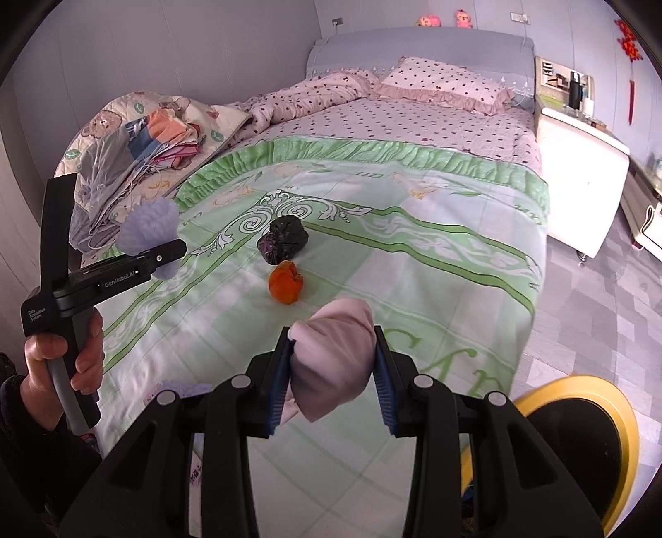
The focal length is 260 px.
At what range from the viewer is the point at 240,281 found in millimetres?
376

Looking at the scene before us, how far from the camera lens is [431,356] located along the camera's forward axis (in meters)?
0.23

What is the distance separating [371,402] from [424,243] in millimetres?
232

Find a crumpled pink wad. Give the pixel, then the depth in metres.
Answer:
(331, 364), 0.096 metres

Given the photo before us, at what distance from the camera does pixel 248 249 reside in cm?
43.3

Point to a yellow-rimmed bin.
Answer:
[596, 418]

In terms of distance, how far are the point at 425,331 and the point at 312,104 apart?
142.2 cm

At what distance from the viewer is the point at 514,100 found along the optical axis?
1.02m

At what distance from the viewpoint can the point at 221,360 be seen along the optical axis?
0.915ft

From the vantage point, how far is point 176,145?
772 millimetres

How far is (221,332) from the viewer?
1.019 feet

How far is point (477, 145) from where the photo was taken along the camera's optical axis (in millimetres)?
616

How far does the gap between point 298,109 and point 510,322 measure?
139.1 cm

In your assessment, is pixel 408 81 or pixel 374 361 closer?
pixel 374 361

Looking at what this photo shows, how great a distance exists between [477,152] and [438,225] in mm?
413

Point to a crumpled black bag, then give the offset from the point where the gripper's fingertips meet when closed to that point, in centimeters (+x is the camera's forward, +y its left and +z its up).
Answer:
[284,240], offset (23.1, 7.0, 7.8)

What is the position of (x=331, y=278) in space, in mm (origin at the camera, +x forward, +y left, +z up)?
(345, 1, -13)

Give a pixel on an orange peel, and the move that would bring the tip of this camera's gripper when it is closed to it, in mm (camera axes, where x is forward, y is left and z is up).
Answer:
(286, 282), offset (184, 58, 20)

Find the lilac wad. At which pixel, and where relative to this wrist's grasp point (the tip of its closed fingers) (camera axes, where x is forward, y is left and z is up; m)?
(149, 230), offset (0.054, 0.165, 0.071)

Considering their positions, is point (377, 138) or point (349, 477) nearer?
point (349, 477)

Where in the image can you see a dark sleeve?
(25, 455)

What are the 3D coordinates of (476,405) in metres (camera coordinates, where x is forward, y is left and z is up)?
(0.065, -0.047, -0.045)
